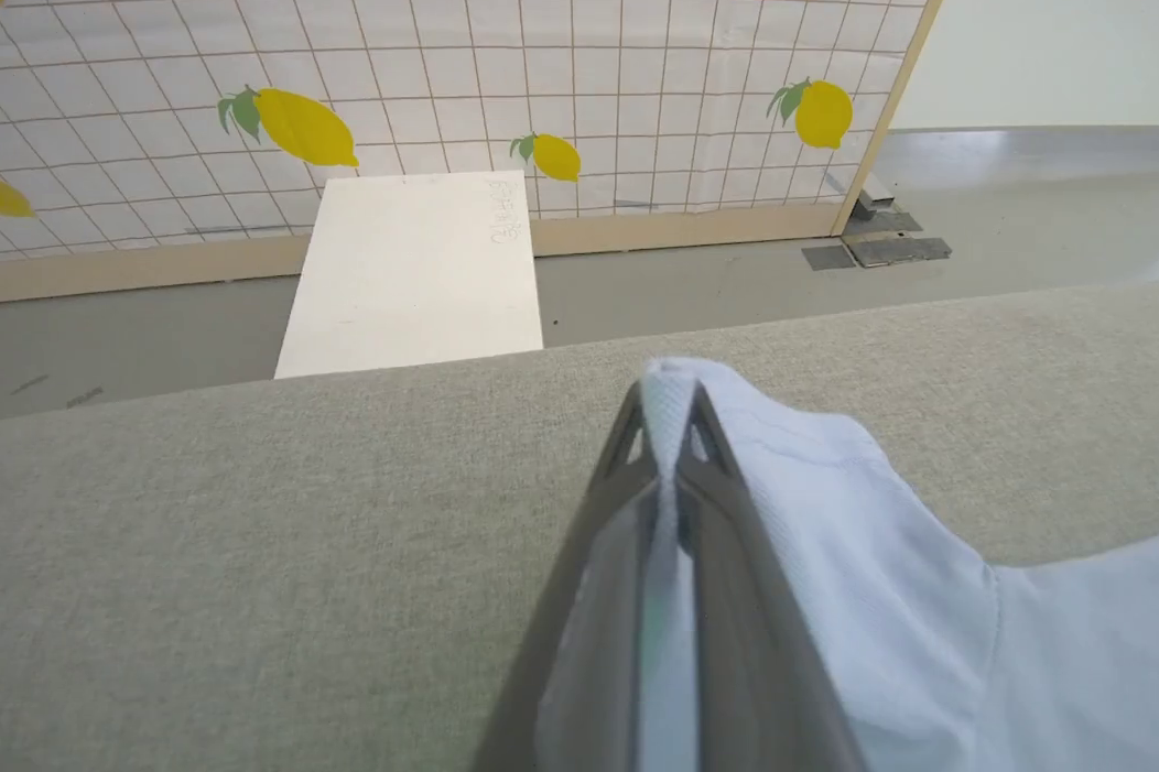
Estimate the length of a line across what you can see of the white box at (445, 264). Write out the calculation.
True size ~ 22.6 cm
Endpoints: (299, 279), (533, 256)
Size in pixels = sqrt((533 - 299)**2 + (279 - 256)**2) = 235 px
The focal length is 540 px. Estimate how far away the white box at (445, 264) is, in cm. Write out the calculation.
Depth = focal length * true size / size in pixels = 540 * 22.6 / 235 = 51.9 cm
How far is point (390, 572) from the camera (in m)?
0.149
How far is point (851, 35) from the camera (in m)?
0.598
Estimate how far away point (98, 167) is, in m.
0.537
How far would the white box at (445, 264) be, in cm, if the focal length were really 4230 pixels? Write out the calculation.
Depth = focal length * true size / size in pixels = 4230 * 22.6 / 235 = 406.8 cm
